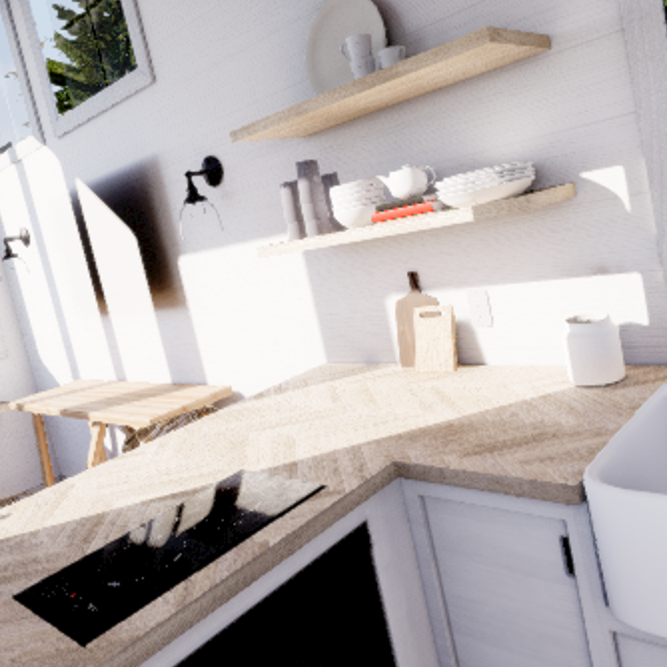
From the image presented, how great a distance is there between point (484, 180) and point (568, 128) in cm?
34

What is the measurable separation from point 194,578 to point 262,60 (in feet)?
6.74

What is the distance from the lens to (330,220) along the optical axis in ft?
7.63

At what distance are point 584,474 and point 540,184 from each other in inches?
39.3

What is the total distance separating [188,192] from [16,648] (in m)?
2.08

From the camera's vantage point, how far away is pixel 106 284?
157 inches

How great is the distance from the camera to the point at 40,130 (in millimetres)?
4015

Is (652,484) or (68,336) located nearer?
(652,484)

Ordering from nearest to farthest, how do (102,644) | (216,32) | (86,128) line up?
(102,644) < (216,32) < (86,128)

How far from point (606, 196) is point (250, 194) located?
1.57m

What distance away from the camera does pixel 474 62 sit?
5.75 feet

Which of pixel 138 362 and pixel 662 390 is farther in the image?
pixel 138 362

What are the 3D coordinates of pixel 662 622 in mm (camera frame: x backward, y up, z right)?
(-1203, -525, 605)

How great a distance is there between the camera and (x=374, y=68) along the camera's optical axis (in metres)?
2.05

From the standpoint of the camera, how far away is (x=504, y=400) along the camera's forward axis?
1843mm

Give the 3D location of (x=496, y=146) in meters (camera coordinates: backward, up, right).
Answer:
(-1.98, 0.60, 0.52)

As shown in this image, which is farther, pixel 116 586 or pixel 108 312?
pixel 108 312

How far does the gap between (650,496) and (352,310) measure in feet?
5.27

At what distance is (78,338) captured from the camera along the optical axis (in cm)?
445

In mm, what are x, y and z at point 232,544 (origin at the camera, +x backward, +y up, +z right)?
(-1352, -426, -205)

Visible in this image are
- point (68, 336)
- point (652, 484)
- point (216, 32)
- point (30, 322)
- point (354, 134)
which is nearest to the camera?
point (652, 484)

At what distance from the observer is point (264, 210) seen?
110 inches

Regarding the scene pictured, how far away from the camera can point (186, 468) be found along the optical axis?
1884 mm
